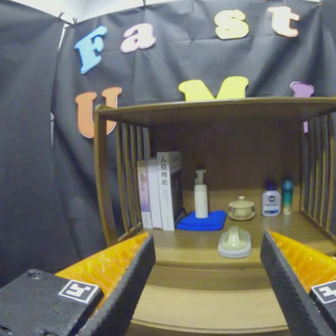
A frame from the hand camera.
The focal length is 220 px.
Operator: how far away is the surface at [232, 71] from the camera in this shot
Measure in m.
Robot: Estimated at 1.003 meters.
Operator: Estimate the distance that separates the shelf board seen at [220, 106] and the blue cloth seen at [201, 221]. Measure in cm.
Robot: Somewhere around 41.3 centimeters.
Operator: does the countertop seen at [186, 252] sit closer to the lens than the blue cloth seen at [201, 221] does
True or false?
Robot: True
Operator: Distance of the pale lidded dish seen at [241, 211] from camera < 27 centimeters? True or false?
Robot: False
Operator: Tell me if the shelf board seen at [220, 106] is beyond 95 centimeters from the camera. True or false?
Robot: False
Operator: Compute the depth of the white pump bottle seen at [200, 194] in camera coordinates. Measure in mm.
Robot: I'd say 718 millimeters.
